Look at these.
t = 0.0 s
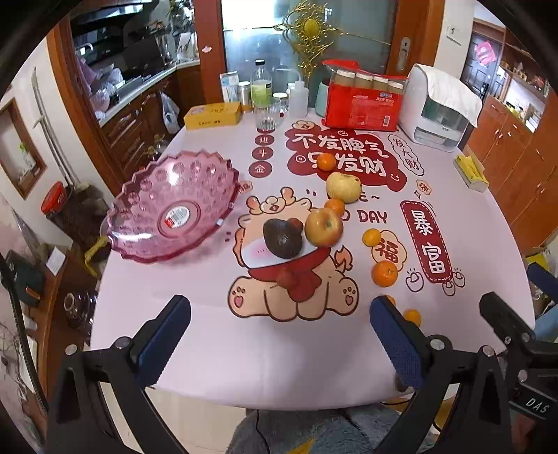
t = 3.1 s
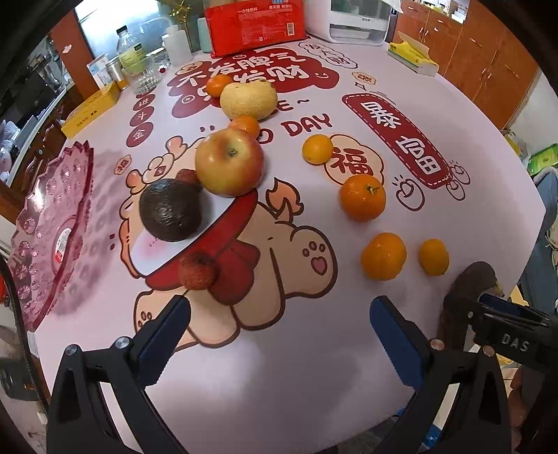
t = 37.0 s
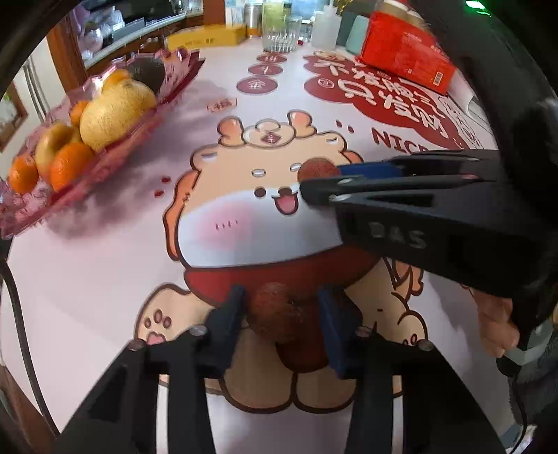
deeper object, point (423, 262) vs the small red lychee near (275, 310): the small red lychee near (275, 310)
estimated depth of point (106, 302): 0.113 metres
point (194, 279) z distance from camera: 0.128 metres
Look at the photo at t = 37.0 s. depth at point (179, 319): 0.116 metres
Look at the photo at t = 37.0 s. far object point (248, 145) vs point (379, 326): point (248, 145)
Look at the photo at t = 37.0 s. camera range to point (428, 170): 0.104 metres
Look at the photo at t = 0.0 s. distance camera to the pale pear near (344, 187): 0.383 metres
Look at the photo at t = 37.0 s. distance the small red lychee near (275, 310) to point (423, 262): 0.071 metres
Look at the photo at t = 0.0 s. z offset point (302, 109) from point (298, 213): 0.212 metres
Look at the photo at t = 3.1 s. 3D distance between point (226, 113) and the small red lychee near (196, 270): 0.198 metres
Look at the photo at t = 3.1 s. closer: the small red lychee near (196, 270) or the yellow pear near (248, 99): the small red lychee
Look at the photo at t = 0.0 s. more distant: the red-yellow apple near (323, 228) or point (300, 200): point (300, 200)
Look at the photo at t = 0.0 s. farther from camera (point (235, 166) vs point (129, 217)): point (235, 166)
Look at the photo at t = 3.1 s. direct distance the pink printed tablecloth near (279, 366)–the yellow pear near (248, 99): 0.275 metres
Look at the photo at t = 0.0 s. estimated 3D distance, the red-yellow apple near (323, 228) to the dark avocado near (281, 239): 0.069 metres
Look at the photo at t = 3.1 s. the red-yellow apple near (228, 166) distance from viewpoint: 0.171 metres
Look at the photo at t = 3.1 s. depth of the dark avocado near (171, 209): 0.160 metres
